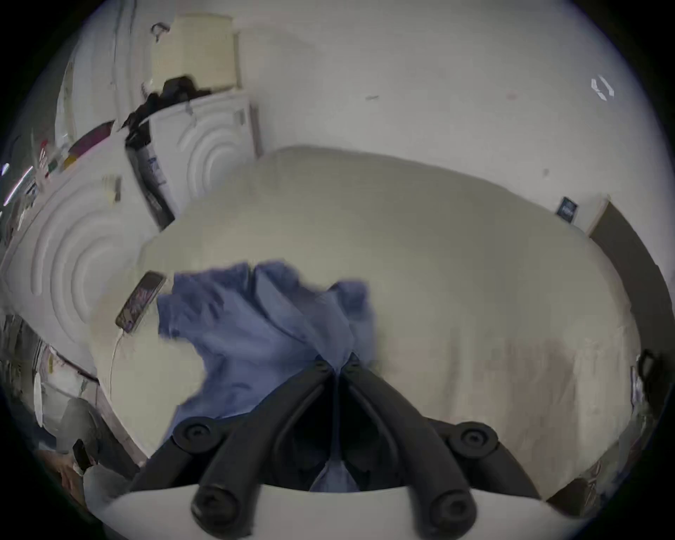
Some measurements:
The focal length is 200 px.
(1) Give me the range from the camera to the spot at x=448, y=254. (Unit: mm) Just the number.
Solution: 370
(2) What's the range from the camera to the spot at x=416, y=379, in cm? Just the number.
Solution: 22.0
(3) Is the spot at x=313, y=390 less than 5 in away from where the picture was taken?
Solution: yes
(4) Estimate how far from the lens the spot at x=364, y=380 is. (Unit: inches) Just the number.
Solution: 3.1
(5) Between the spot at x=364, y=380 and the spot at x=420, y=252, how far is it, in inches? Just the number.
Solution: 13.4
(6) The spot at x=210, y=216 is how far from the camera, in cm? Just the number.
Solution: 45.6
